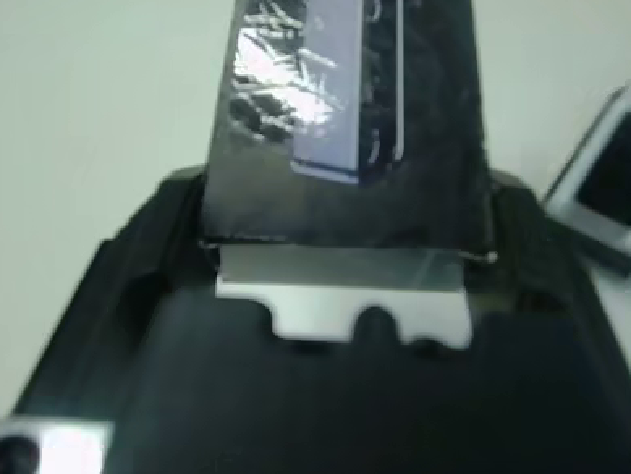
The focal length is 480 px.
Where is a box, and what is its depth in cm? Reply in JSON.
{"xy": [350, 138], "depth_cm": 9.3}
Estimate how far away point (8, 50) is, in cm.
32.7
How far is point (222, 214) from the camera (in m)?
0.09
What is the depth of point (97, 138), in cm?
27.2
